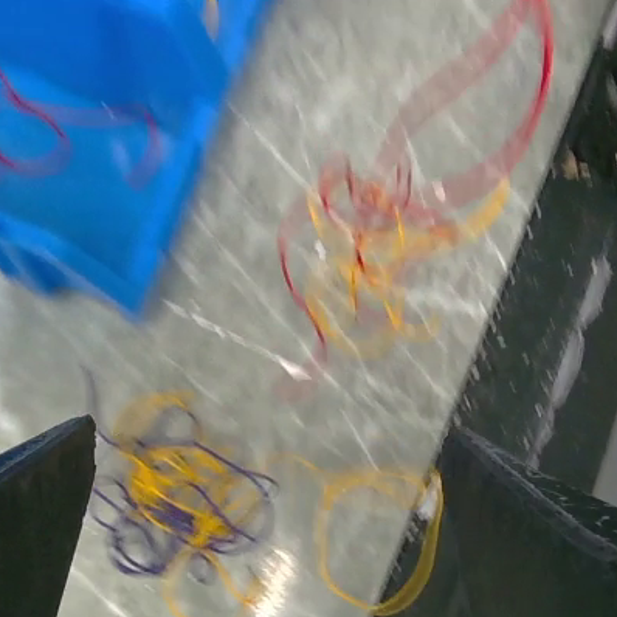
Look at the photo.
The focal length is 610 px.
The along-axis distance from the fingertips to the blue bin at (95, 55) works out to 11 inches.
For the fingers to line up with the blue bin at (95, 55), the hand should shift 5 inches to the left.
